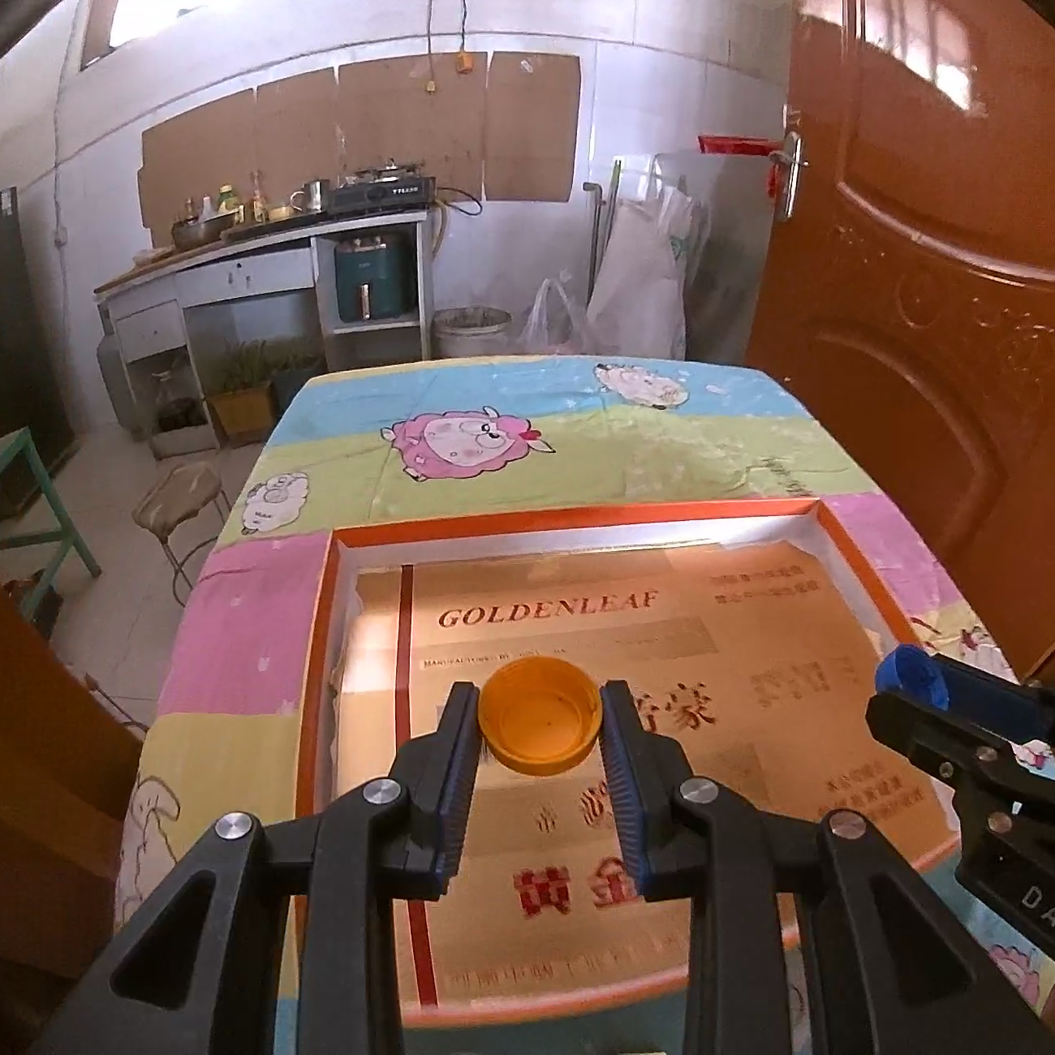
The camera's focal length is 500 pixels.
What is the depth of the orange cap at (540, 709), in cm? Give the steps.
True size ≈ 2.9 cm
Edges: (532, 776), (547, 655)
Size in the image = √((547 − 532)² + (776 − 655)²) = 122 px
Distance = focal length × true size ÷ size in the image = 500 × 2.9 ÷ 122 = 11.9 cm
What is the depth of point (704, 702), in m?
0.22
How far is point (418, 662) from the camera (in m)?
0.23
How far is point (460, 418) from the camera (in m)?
0.40
